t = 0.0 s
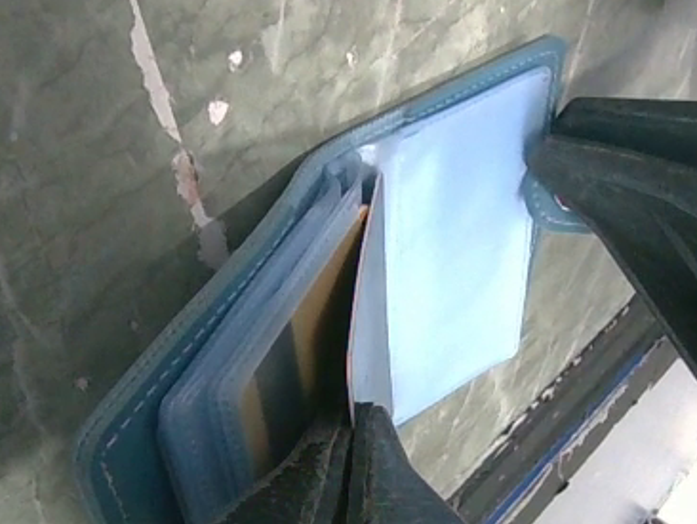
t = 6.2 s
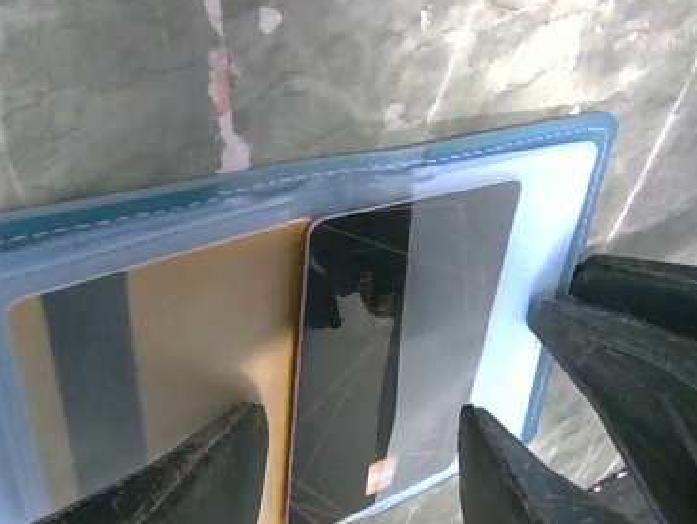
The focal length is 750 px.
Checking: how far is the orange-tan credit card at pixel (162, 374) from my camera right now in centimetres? 13.5 cm.
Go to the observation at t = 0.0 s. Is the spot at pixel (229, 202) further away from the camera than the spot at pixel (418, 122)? No.
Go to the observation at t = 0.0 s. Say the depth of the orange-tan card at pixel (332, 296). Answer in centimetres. 13.7 cm.
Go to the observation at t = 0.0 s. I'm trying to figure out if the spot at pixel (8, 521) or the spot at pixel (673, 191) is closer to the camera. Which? The spot at pixel (8, 521).
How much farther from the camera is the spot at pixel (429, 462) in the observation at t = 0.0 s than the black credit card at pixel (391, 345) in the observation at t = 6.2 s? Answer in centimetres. 9.3 cm.
